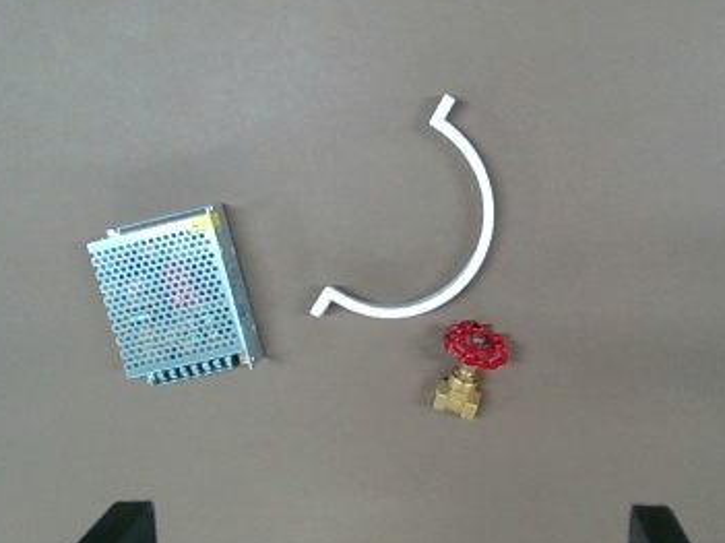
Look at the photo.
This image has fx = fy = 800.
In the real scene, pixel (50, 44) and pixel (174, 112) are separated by 11 cm, point to point.
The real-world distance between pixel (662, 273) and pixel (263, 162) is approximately 32 cm.
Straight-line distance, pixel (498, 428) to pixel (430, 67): 29 cm.
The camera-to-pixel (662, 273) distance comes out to 61 cm.
